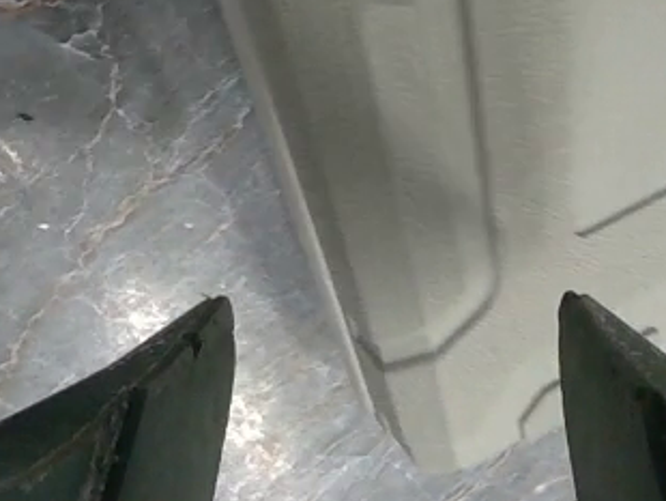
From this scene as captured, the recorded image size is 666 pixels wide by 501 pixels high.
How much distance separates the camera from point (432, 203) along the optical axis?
0.466ft

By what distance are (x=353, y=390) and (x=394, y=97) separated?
13.3cm

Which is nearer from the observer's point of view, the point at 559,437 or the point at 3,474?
the point at 3,474

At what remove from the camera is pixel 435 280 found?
0.507ft

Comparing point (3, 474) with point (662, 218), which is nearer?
point (3, 474)

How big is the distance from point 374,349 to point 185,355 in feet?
0.183

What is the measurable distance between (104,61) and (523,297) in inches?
3.61

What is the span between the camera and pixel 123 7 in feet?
0.491

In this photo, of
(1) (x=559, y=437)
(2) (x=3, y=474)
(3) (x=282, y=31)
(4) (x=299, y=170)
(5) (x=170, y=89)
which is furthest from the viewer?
(1) (x=559, y=437)

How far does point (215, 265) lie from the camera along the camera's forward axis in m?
0.194

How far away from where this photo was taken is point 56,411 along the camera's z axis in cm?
9.8

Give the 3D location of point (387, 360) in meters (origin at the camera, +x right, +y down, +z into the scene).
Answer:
(0.011, 0.021, 0.166)

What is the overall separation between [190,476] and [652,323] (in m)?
0.121

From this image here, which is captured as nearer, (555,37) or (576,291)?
(555,37)

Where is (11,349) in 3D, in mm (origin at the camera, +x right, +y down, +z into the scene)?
(-68, 21, 185)

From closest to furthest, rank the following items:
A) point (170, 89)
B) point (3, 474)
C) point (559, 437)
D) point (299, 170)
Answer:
point (3, 474) → point (299, 170) → point (170, 89) → point (559, 437)

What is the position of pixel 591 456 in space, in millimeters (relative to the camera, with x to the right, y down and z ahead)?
(37, 30, 120)

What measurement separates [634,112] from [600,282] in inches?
1.66

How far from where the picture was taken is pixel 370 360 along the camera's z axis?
0.170 metres

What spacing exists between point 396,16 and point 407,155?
2.5cm

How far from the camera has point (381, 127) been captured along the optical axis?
12.9cm

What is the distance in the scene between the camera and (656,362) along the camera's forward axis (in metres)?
0.108

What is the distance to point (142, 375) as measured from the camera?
109 millimetres
